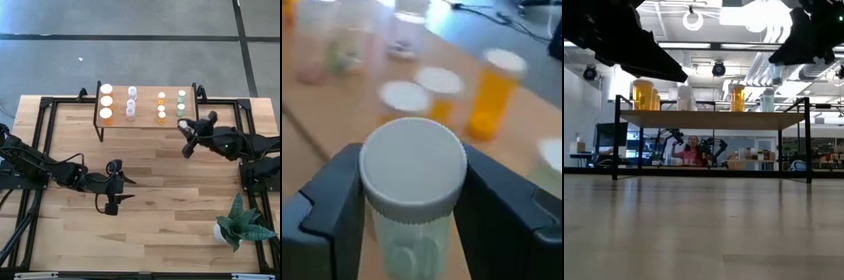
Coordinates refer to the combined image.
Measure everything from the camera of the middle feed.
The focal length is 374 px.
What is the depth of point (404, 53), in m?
0.34
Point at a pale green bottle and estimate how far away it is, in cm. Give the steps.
Location: (410, 197)
Endpoints: (364, 192), (451, 212)
Apparent span = √((451 − 364)² + (212 − 192)²) = 89 px
Physical span ≈ 2.1 cm
Distance from the camera = focal length × physical span ÷ apparent span = 374 × 2.1 ÷ 89 = 8.8 cm
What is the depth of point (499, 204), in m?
0.07
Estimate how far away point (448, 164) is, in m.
0.09
